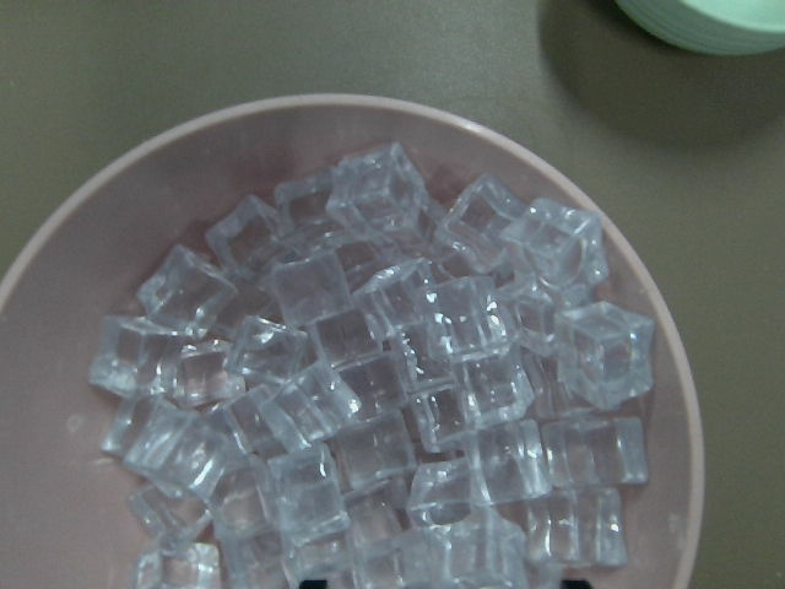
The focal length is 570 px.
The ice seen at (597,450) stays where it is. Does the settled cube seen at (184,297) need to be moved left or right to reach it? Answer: Right.
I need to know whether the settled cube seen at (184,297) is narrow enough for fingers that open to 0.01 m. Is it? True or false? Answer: False.
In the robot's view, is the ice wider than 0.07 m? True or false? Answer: False.
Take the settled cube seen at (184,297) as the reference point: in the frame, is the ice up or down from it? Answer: Down.
